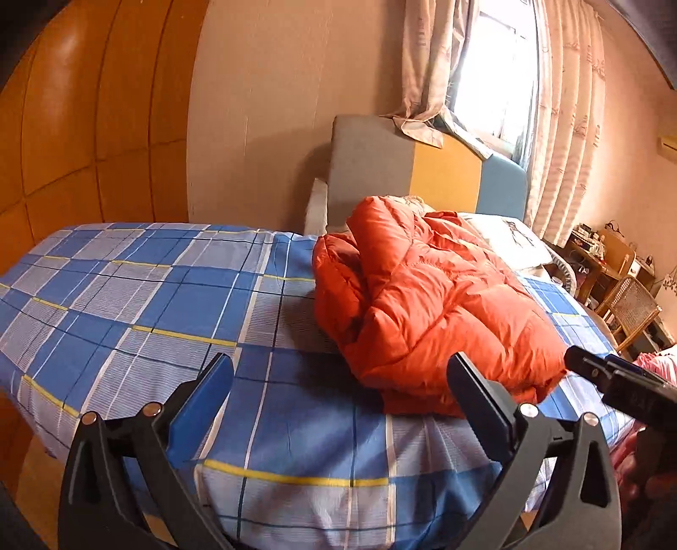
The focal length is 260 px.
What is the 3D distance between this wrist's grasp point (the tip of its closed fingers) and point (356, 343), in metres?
0.079

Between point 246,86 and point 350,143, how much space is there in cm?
71.0

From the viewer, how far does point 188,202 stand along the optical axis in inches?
54.17

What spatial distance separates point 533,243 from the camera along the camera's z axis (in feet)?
3.046

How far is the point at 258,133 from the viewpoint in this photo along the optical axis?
1.201 meters

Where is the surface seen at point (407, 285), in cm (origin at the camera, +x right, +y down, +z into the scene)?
(6.0, 0.2, 21.5)

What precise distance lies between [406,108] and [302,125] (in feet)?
1.816

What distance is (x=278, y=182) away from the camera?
1.359 m

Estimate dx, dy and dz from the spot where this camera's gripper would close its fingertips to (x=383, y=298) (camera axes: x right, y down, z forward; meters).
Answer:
(0.037, -0.022, 0.074)

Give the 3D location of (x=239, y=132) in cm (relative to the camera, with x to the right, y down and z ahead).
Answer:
(-53.6, -82.9, 118.5)

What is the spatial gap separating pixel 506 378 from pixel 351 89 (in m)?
1.435

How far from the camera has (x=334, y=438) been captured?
0.695 ft

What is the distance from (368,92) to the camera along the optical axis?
110.2cm

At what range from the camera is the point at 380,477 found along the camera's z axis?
0.181 metres

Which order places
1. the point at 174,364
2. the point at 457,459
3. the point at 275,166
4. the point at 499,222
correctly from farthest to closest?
the point at 275,166, the point at 499,222, the point at 174,364, the point at 457,459

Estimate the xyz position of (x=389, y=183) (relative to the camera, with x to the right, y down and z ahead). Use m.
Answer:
(0.232, -0.443, 1.084)

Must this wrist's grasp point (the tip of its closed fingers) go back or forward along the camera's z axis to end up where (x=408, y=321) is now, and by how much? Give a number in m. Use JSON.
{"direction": "forward", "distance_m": 0.060}

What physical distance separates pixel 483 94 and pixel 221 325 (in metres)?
1.809

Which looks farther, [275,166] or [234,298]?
[275,166]

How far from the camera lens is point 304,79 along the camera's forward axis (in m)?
1.051

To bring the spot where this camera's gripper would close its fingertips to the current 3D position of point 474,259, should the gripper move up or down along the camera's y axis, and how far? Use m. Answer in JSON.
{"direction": "up", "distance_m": 0.064}

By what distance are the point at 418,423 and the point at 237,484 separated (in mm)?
186

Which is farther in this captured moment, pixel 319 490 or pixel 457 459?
pixel 457 459

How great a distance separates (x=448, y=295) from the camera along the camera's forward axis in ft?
0.728

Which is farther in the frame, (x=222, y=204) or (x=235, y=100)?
(x=222, y=204)

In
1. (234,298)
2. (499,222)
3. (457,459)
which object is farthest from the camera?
(499,222)

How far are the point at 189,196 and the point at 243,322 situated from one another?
1422 mm
